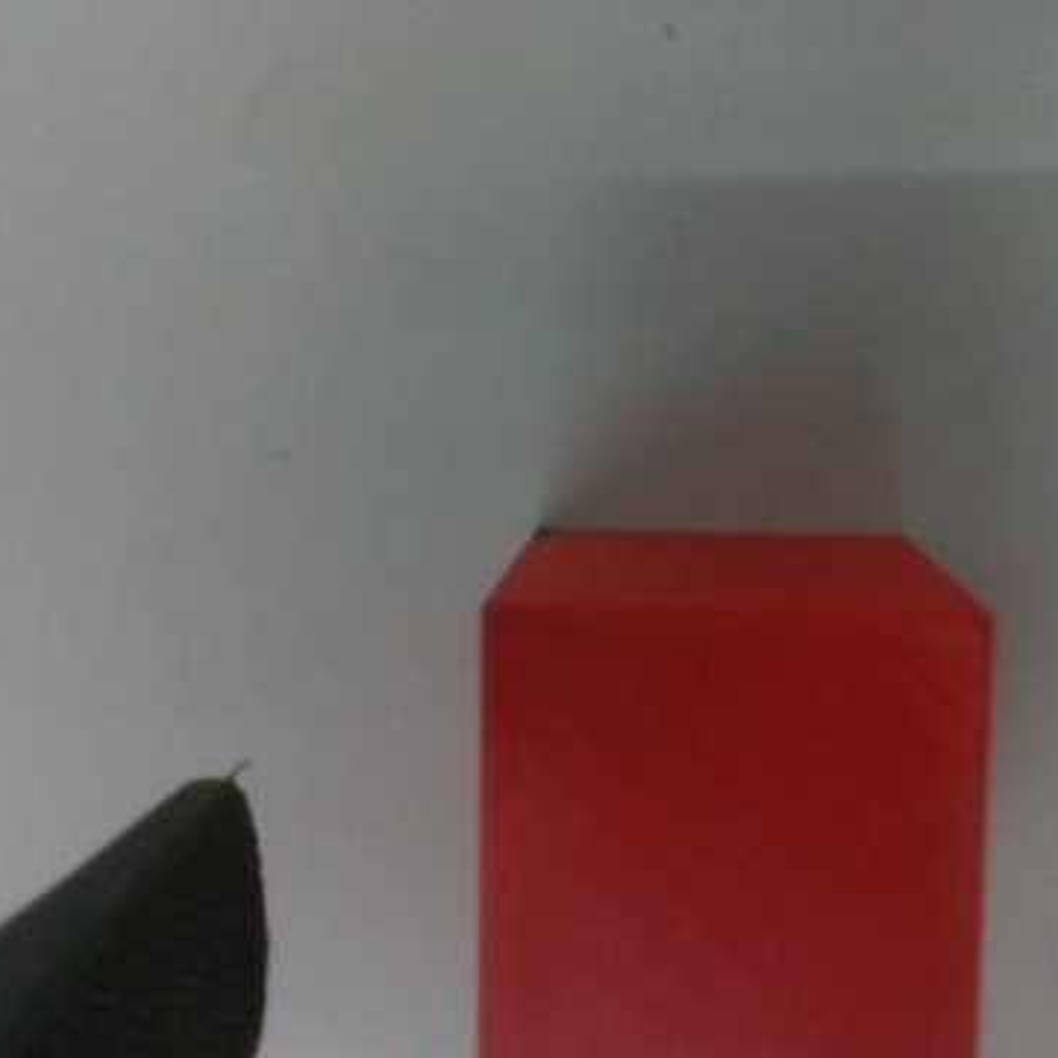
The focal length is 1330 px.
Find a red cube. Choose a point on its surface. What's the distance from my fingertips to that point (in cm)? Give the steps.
Where the fingertips would meet: at (663, 876), depth ~ 11.9 cm
Red cube: at (730, 794), depth ~ 13.3 cm
Forward = object depth - fingertip depth = 13.3 - 11.9 = 1.4 cm
Right of the fingertips ~ 0.7 cm
Down from the fingertips ~ -0.5 cm
Total distance = sqrt(forward**2 + right**2 + down**2) = sqrt(1.4**2 + 0.7**2 + (-0.5)**2) = 1.6 cm
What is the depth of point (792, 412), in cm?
17.0
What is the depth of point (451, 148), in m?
0.167
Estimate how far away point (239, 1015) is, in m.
0.113
